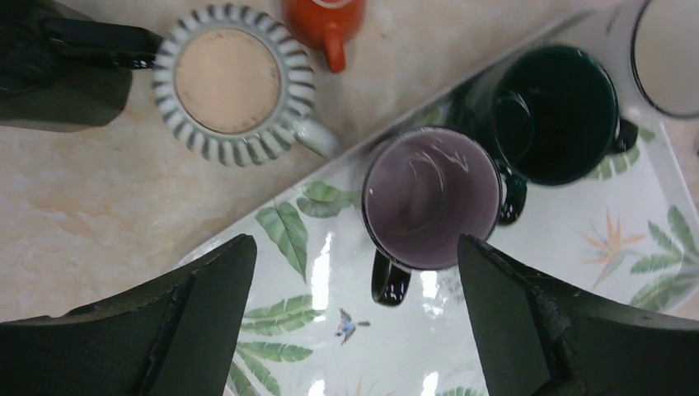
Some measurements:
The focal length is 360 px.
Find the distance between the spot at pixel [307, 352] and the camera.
Roughly 31.2 centimetres.
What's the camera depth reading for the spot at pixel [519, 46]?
Roughly 29.4 centimetres.
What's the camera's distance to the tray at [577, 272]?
Roughly 34.3 centimetres.
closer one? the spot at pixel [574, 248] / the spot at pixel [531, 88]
The spot at pixel [531, 88].
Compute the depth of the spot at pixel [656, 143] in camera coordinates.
Roughly 33.1 centimetres.
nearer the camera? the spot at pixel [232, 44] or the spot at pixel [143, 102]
The spot at pixel [232, 44].
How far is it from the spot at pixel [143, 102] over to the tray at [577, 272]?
Roughly 41.1 centimetres.
